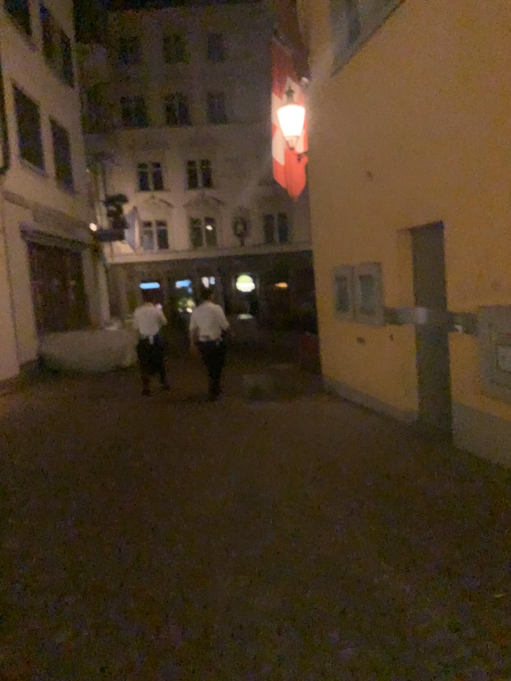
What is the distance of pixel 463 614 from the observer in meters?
2.55

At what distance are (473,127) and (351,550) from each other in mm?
3216

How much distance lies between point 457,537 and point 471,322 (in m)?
1.85

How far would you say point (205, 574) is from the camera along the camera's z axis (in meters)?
3.06

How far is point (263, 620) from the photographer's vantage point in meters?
2.60

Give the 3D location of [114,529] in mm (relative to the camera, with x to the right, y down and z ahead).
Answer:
(-886, 1244, 3629)

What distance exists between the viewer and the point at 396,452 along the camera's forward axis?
16.3 ft

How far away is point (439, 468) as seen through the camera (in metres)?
4.43

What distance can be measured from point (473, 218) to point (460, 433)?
1773mm

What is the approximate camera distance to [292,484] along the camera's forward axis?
439 cm

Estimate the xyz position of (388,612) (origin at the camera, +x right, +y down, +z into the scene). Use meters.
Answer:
(0.61, 1.27, 2.61)

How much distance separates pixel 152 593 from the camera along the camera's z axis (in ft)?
9.37

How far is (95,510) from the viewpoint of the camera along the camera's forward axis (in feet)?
12.9

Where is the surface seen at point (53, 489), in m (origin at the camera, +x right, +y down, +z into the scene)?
(-1.51, 1.17, 4.30)

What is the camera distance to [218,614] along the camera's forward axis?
104 inches

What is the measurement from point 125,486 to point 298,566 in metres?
1.75

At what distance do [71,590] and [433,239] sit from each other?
3.72 m
